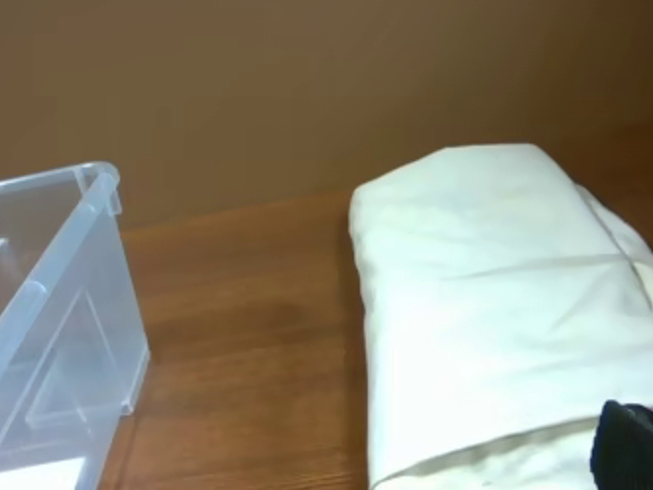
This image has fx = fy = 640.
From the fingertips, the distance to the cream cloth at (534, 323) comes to 27 centimetres.
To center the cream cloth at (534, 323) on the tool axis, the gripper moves 12 centimetres right and 13 centimetres down.
